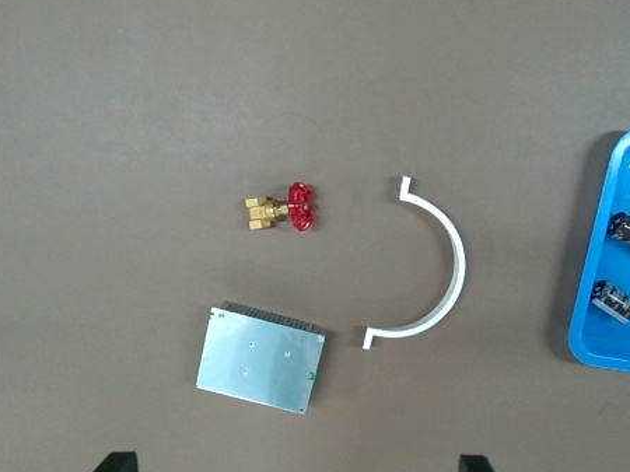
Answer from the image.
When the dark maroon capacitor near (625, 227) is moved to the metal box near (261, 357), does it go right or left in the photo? left
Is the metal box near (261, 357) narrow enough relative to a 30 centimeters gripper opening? yes
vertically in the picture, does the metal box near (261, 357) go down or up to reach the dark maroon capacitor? up
